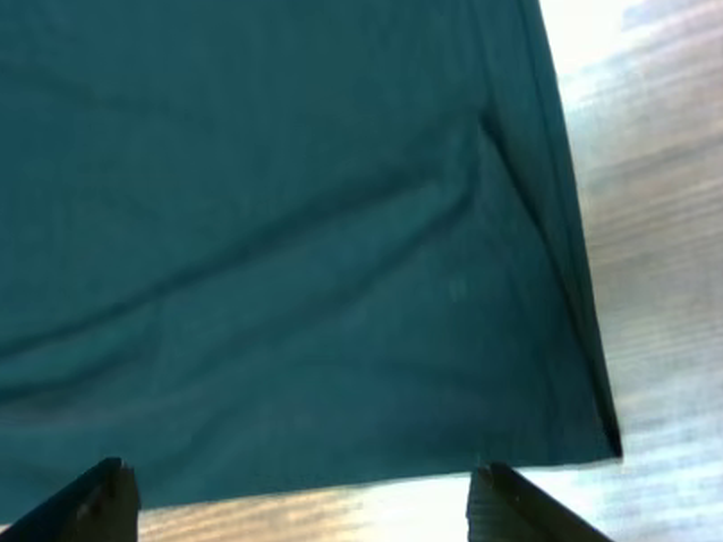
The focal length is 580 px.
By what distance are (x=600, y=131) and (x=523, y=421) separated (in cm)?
13.0

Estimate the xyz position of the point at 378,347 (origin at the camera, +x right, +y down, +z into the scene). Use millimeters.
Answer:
(7, 37, 285)

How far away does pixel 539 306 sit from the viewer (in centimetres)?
25.9

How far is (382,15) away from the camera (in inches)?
9.65

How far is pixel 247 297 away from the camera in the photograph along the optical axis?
0.976 feet

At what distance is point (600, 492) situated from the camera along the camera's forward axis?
0.275 meters

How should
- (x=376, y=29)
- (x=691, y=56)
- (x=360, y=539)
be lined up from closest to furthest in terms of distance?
(x=691, y=56) → (x=376, y=29) → (x=360, y=539)

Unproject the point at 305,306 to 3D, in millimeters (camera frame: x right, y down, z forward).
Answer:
(-29, 18, 289)

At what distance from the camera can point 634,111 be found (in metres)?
0.232

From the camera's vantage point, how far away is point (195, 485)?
0.338 m

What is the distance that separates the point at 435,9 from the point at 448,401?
0.173 meters

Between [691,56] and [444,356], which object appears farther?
[444,356]

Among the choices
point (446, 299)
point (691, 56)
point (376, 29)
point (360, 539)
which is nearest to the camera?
point (691, 56)

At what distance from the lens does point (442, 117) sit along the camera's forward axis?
249 mm

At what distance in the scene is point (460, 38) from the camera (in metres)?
0.240

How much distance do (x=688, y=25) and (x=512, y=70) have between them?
0.197 feet

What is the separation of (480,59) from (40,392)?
1.053 ft

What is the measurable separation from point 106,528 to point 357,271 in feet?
0.675

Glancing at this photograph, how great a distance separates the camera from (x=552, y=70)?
0.770 ft

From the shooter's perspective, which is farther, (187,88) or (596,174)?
(187,88)

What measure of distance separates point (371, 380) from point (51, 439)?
223 mm

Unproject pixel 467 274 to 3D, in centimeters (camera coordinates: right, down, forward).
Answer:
(4.6, 0.2, 26.4)

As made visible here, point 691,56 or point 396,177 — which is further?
point 396,177
